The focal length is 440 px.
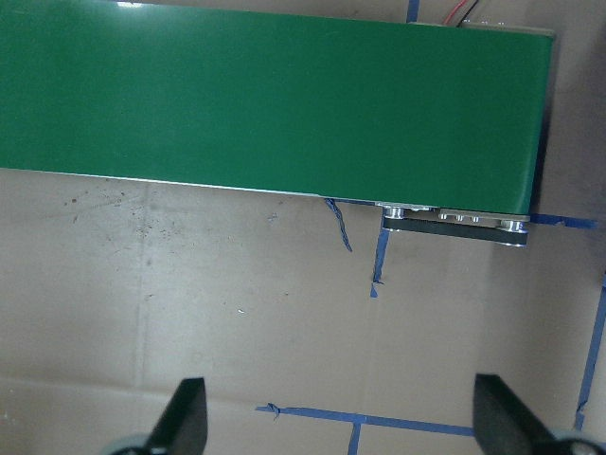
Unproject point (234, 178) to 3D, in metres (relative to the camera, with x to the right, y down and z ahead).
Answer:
(-0.062, -0.043, 0.386)

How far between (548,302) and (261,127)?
1.138ft

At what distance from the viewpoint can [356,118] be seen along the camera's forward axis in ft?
1.237

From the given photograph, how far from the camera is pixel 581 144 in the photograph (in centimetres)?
44.1

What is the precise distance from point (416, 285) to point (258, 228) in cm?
17.7

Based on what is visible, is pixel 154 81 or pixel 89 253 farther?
pixel 89 253

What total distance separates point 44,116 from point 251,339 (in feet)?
0.965

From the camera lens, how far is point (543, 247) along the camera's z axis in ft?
1.494

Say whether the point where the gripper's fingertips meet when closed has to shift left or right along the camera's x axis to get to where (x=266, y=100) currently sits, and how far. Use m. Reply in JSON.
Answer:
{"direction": "left", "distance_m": 0.045}

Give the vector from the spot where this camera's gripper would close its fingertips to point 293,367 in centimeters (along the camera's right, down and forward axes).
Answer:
(-2.5, 9.5, 32.1)

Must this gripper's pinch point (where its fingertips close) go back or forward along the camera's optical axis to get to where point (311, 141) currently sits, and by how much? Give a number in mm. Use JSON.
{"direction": "forward", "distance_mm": 220}

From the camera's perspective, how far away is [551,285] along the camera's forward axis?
46.0cm

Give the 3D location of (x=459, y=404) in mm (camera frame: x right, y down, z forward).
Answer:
(168, 192, 479)

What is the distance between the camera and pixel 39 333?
1.598 feet

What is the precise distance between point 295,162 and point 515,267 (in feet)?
0.851

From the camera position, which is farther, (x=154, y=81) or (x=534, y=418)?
(x=154, y=81)

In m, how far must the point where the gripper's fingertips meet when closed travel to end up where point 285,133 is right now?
0.262

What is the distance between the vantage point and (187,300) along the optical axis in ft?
1.564

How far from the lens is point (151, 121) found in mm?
383

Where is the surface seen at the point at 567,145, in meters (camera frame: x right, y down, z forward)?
(0.264, -0.082, 0.442)

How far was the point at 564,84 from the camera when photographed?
1.426ft

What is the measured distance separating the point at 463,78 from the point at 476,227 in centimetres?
12.9

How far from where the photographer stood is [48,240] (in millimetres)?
474

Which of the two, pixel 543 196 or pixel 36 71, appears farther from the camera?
pixel 543 196

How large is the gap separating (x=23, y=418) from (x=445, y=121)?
55.4 centimetres

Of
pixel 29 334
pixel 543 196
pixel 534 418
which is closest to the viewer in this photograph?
pixel 534 418

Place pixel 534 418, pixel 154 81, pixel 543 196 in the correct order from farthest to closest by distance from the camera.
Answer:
pixel 543 196 → pixel 154 81 → pixel 534 418
